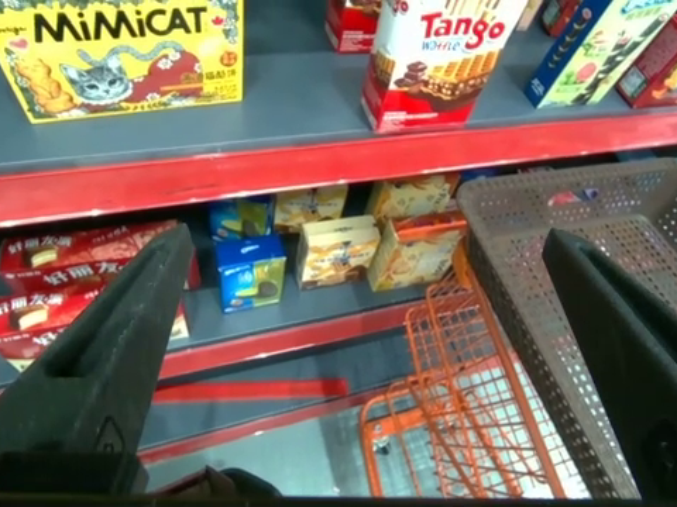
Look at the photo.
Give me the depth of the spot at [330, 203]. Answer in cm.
79.4 cm
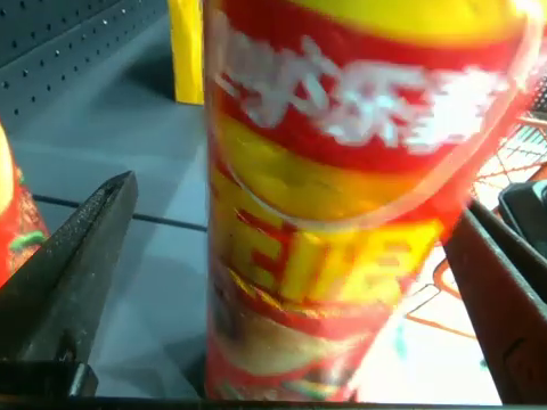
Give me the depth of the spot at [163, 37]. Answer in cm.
53.7 cm
